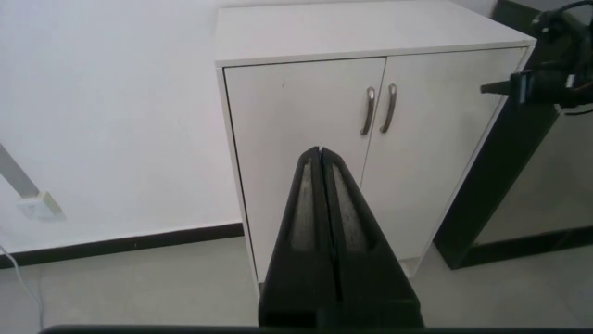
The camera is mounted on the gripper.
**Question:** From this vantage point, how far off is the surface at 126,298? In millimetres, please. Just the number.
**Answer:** 993

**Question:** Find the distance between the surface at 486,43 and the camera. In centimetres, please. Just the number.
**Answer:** 49.3

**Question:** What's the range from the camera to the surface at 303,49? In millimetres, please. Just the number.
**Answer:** 438

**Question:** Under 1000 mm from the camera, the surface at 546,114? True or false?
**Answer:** true

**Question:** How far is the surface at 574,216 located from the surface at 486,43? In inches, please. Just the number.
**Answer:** 34.8

